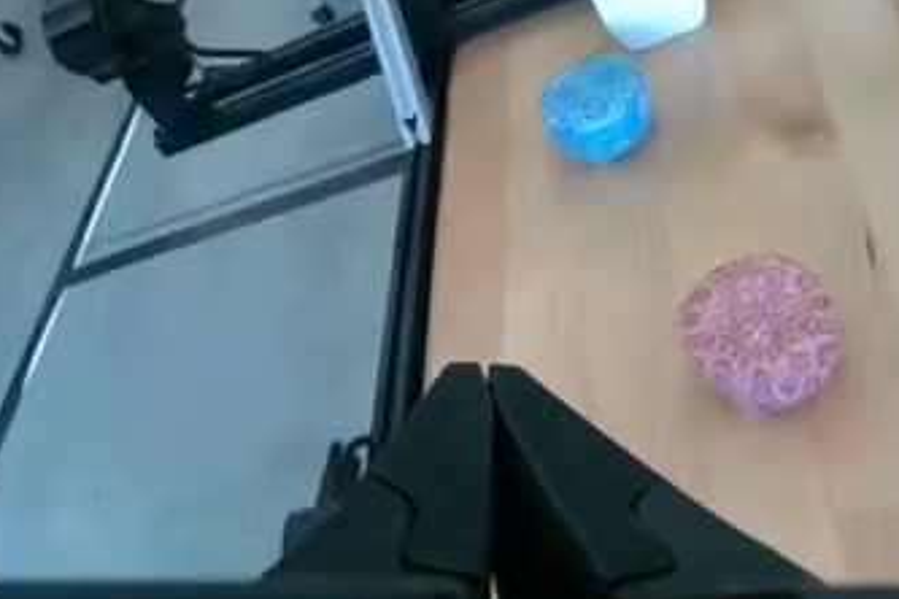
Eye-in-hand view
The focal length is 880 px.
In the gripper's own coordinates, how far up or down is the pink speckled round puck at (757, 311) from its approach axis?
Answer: 0.096 metres down
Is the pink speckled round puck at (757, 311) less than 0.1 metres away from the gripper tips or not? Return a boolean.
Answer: False
